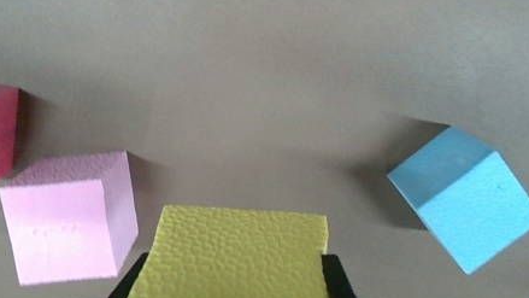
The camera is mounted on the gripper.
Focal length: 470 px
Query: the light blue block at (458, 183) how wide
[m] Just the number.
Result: 0.060
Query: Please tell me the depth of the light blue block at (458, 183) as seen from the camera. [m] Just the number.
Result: 0.281
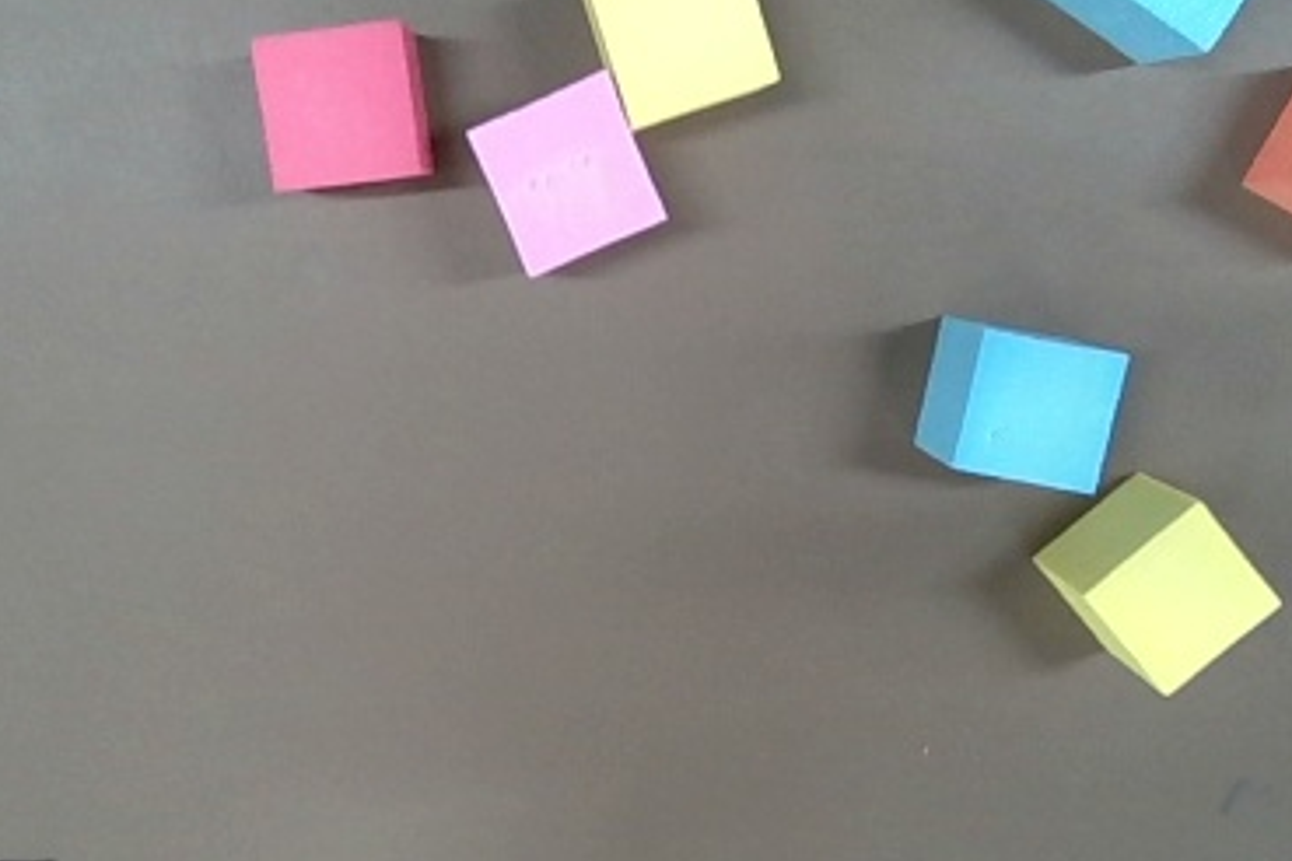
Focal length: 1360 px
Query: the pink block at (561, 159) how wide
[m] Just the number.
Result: 0.056
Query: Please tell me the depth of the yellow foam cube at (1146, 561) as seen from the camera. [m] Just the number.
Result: 0.565
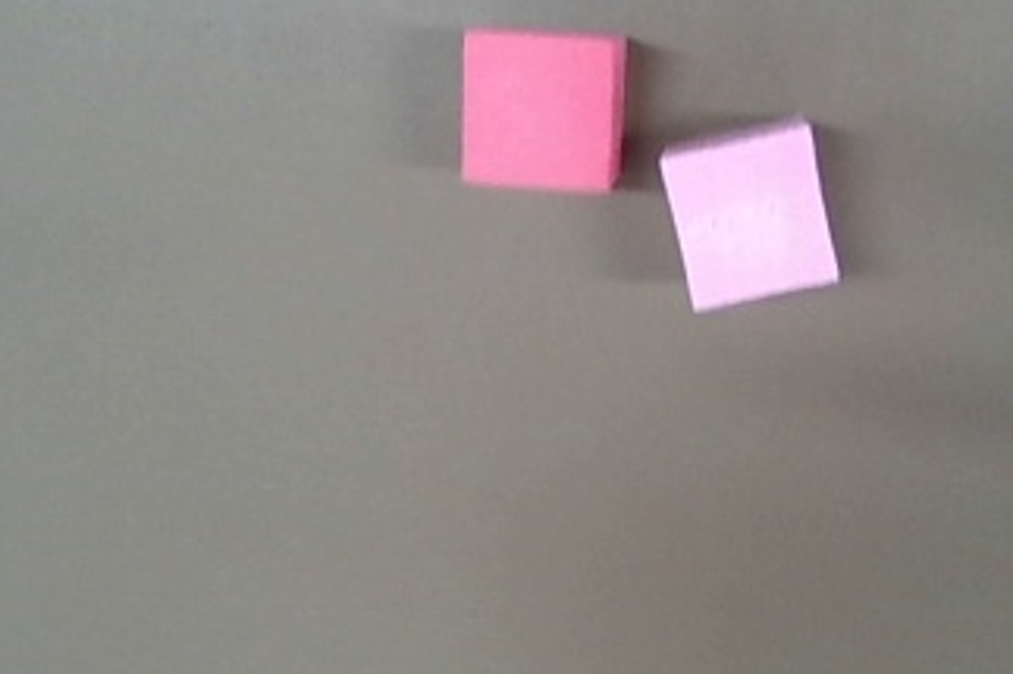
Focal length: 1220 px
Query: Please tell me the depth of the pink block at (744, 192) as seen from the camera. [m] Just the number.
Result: 0.481
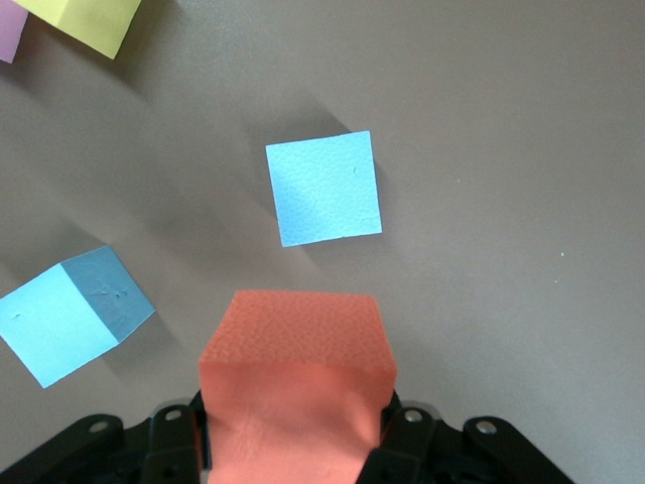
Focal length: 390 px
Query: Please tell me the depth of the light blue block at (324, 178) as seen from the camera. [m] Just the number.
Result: 0.223
